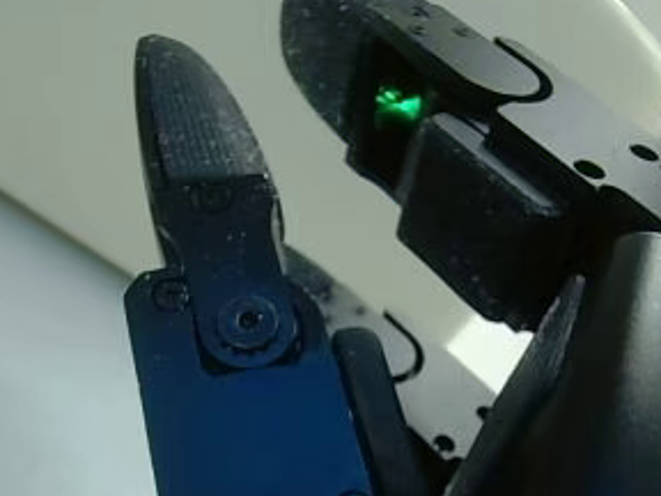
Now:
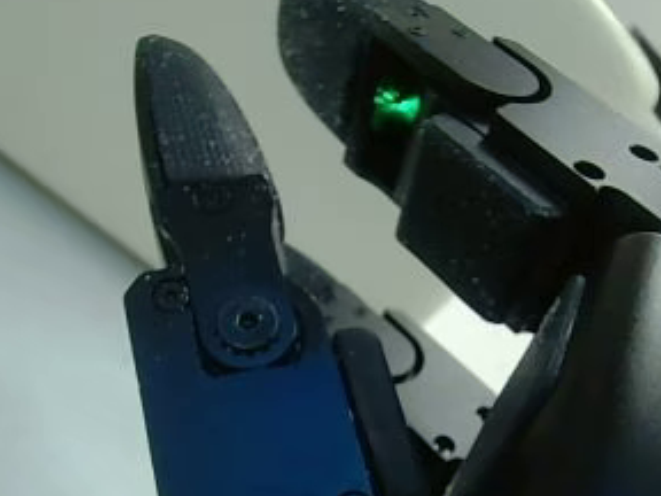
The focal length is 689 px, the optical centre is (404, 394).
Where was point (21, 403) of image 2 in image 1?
[60, 454]
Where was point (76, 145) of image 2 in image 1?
[93, 188]
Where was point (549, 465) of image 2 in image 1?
on the gripper
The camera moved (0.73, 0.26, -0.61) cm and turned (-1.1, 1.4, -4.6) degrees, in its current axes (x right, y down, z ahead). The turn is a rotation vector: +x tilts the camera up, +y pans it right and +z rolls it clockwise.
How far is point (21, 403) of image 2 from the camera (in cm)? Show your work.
In image 1: (60, 454)
Lens distortion: small
Corrected for the turn = (60, 454) rotated by (1.1, -1.4, 4.6) degrees = (36, 413)
Shift in x = 36 - 21 = 15 px
Pixels from centre = 36 - 404 = -368 px
Depth = (focal length × move right - pixels from centre × move ahead) / shift = (689 × 0.73 - (-368) × (-0.61)) / 15 = (502.97 - 224.48) / 15 = 278.49 / 15 = 18.6 cm
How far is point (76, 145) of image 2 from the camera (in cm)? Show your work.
In image 1: (93, 188)
Lens distortion: small
Corrected for the turn = (93, 188) rotated by (1.1, -1.4, 4.6) degrees = (89, 146)
Shift in x = 89 - 76 = 13 px
Pixels from centre = 89 - 404 = -315 px
Depth = (focal length × move right - pixels from centre × move ahead) / shift = (689 × 0.73 - (-315) × (-0.61)) / 13 = (502.97 - 192.15) / 13 = 310.82 / 13 = 23.9 cm
